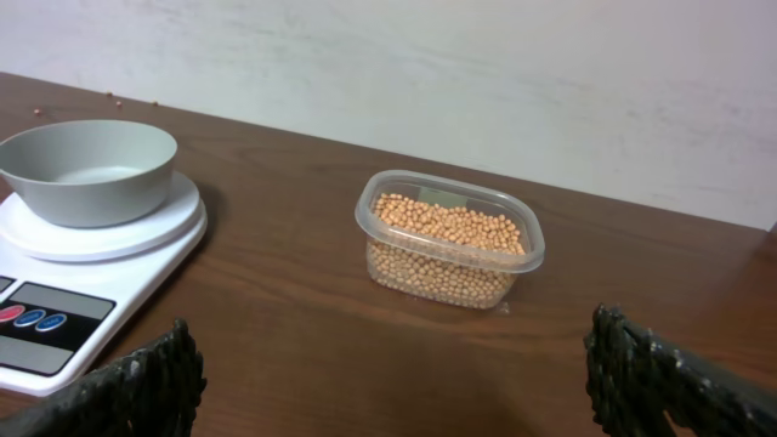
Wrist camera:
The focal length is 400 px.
The container at column 449, row 272 is out of line with the gripper, and to fix that it must be moved in the image to the left.
The white scale at column 81, row 274 is the target; the vertical direction the bowl at column 88, row 169 needs to travel in the image is down.
The container at column 449, row 272 sits, compared with the white scale at column 81, row 274, to the right in the photo.
